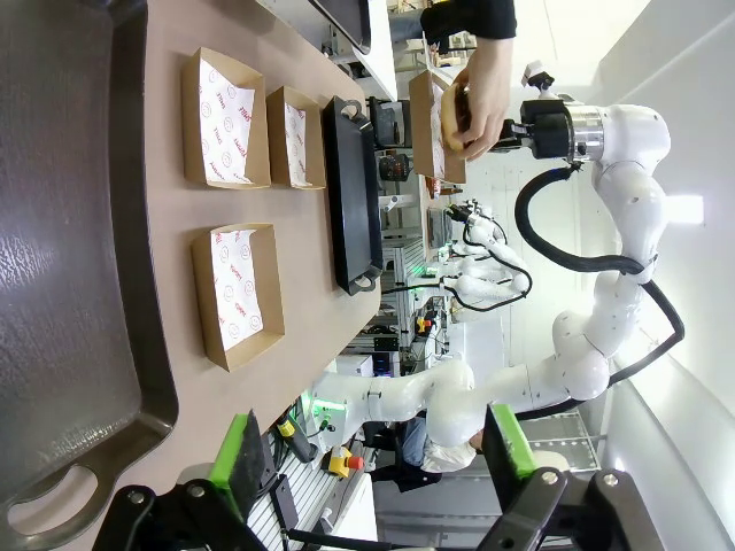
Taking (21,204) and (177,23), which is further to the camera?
(177,23)

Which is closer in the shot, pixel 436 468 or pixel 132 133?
pixel 132 133

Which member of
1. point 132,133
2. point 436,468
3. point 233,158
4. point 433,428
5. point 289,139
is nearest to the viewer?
point 132,133

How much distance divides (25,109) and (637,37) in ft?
12.890

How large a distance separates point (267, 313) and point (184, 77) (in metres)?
0.296

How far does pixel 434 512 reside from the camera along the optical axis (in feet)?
11.686

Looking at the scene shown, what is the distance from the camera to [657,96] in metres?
2.453

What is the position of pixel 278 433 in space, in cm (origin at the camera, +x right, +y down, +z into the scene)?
(-18.7, 32.2, 82.9)

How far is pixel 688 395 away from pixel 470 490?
2.315m

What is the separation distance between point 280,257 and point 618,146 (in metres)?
0.518

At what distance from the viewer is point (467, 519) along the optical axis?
3.486 metres

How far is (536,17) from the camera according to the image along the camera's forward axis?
341.2 centimetres

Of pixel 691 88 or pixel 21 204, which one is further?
pixel 691 88

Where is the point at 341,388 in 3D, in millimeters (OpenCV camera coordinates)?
(-62, 265, 1006)

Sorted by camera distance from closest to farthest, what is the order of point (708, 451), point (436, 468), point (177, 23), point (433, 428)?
point (177, 23)
point (433, 428)
point (708, 451)
point (436, 468)

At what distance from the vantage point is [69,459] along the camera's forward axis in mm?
224

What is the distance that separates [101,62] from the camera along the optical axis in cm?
25.6

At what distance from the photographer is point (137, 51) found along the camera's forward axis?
0.266m

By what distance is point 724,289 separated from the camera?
188.1 centimetres

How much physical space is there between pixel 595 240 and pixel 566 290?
633 mm

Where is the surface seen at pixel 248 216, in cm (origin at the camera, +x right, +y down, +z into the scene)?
(-14.6, -8.0, 49.6)

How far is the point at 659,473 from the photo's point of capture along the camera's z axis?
97.51 inches

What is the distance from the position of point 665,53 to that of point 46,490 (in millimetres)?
3656
